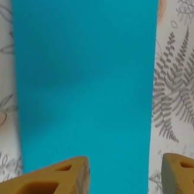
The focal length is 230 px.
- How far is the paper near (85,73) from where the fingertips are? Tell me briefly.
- The gap between the jaw tips and the paper near (85,73) is about 2.2 inches.
